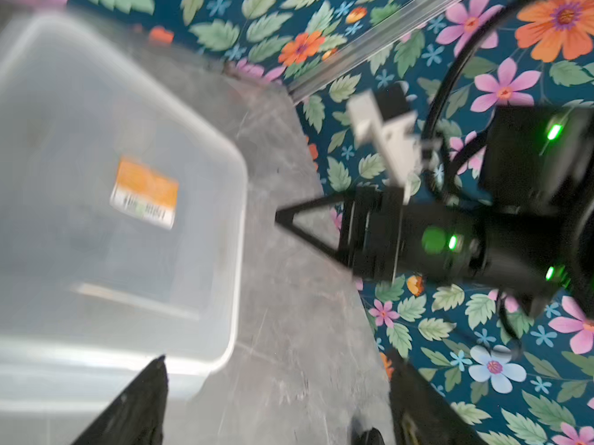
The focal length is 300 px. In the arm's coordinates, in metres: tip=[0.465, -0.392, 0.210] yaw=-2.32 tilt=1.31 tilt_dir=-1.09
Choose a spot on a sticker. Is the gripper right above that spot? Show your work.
Sticker: pixel (145, 192)
Spot straight below the gripper: (57, 416)
Offset right in the picture: about -0.001 m
Offset up in the picture: about 0.160 m
Picture right, in the arm's axes = (cos(yaw), sin(yaw)) = (cos(-2.32), sin(-2.32)) = (-0.681, -0.732)
Picture up, in the arm's axes = (-sin(yaw), cos(yaw)) = (0.732, -0.681)
Move = offset right * picture right + offset up * picture up = -0.001 * (-0.681, -0.732) + 0.160 * (0.732, -0.681) = (0.118, -0.108) m
Goal = tip + move = (0.465, -0.392) + (0.118, -0.108) = (0.583, -0.500) m
Distance to move = sqrt(0.118^2 + (-0.108)^2) = 0.160 m
Lined up (within 0.02 m)? 0.160 >= 0.02, so no
